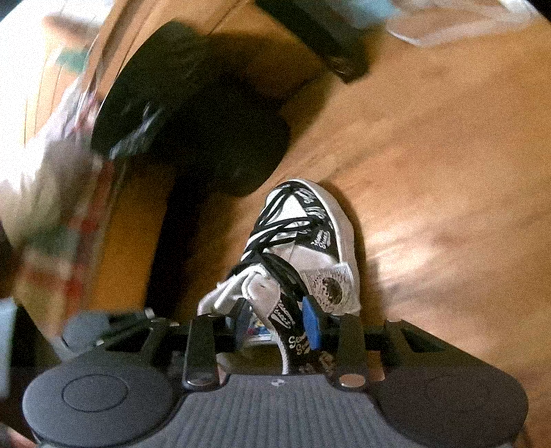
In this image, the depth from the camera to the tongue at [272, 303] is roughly 16.3 centimeters.
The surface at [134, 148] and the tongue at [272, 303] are 29.4 centimeters apart.
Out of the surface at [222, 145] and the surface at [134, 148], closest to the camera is the surface at [134, 148].
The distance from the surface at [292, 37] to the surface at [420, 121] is 33.9 centimeters.
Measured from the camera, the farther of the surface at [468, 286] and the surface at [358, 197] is the surface at [358, 197].
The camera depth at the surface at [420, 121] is 23.4 centimeters.
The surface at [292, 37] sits 38.9 centimeters from the camera.
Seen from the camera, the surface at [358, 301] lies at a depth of 20.1 centimeters.
